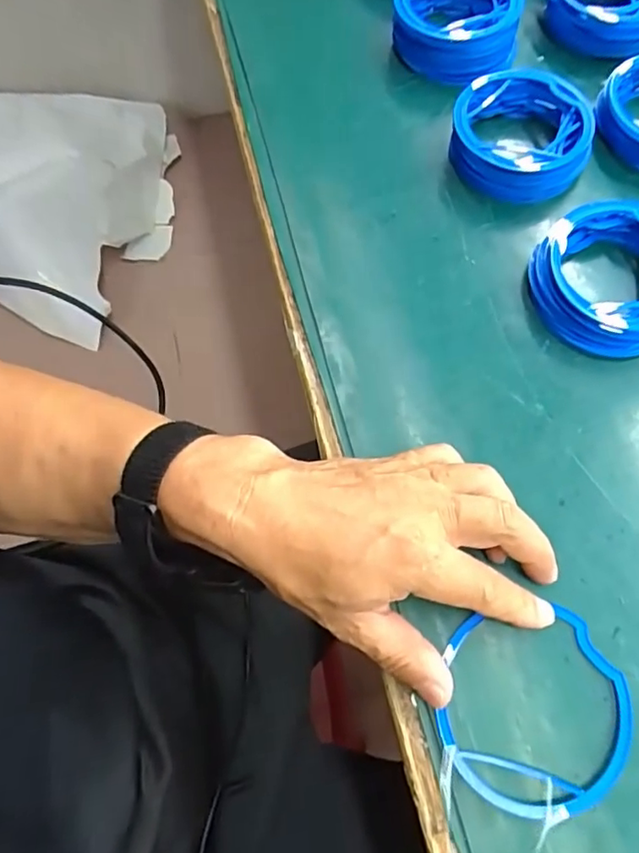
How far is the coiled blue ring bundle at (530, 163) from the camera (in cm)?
40.1
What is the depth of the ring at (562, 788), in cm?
27.6
